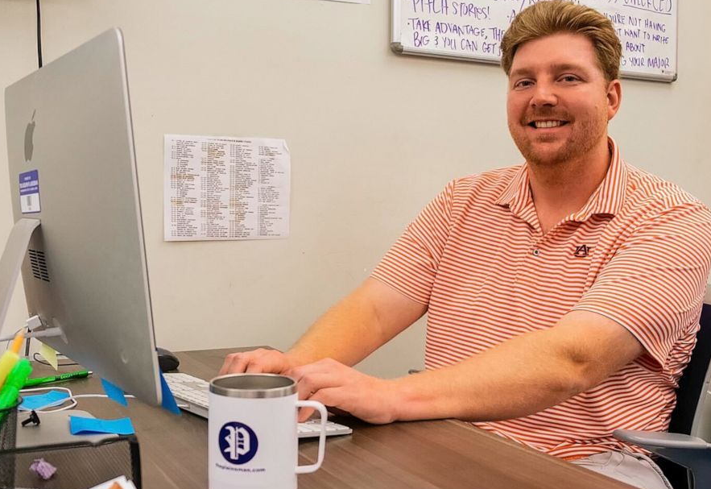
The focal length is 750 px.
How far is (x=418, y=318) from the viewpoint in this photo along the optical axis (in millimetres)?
1560

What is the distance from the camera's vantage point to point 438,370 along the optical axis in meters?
1.04

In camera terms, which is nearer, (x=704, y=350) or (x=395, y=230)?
(x=704, y=350)

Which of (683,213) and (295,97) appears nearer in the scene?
(683,213)

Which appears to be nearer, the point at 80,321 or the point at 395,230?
the point at 80,321

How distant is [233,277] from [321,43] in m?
0.61

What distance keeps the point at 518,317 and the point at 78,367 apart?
0.79 meters

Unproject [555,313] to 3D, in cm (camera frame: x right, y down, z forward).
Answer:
(35, 12, 129)

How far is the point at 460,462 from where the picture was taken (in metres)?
0.80

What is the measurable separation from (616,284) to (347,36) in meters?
1.01

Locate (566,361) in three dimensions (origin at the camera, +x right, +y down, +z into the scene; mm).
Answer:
(302, 167, 1068)

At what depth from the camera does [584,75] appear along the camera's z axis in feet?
4.62

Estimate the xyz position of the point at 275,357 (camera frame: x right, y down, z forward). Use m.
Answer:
(-0.11, 0.16, 1.07)

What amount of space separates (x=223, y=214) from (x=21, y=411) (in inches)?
39.5

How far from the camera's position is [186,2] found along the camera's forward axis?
66.7 inches

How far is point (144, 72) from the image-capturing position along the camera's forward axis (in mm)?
1663

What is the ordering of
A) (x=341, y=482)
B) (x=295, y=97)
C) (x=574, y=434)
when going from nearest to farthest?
1. (x=341, y=482)
2. (x=574, y=434)
3. (x=295, y=97)

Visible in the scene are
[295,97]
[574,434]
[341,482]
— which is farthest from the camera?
[295,97]

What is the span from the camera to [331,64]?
6.05ft

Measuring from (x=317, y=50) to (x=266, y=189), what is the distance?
1.20ft

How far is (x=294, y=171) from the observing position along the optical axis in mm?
1820

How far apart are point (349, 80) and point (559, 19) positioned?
24.1 inches

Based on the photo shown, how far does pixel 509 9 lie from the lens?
2014 millimetres
